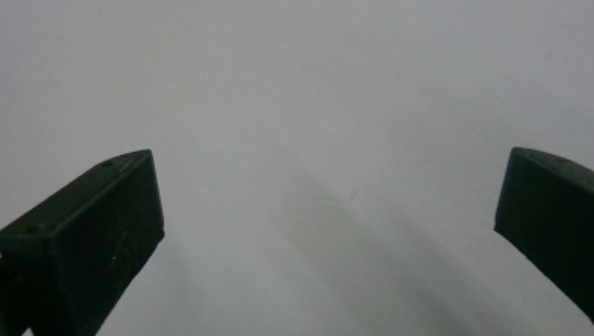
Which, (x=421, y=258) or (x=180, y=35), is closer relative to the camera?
(x=421, y=258)

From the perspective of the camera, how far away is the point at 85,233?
6.3cm

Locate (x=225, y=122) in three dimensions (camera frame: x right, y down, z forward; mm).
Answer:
(-37, -24, 177)

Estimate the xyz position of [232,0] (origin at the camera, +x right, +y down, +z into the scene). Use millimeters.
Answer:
(-43, -111, 224)

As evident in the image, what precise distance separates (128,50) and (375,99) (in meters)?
0.161

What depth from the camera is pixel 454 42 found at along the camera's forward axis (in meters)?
0.174

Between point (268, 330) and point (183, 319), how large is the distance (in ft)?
0.113

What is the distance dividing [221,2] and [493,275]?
0.719 ft

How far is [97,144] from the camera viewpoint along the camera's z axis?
0.607ft

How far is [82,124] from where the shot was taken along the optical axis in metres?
0.195

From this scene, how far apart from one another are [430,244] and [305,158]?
0.065 meters

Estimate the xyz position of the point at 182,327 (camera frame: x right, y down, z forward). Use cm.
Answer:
(-4.5, 6.2, 13.3)

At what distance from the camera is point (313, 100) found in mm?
173

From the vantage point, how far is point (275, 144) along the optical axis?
0.541 feet

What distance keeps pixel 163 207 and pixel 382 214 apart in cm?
9.9

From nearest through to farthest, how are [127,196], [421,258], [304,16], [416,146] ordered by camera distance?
[127,196]
[421,258]
[416,146]
[304,16]

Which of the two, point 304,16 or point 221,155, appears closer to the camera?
point 221,155

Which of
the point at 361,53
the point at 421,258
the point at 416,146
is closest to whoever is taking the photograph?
the point at 421,258

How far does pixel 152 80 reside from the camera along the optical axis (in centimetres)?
20.2

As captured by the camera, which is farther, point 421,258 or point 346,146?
point 346,146

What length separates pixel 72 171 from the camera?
0.588 ft

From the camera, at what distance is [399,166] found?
148mm
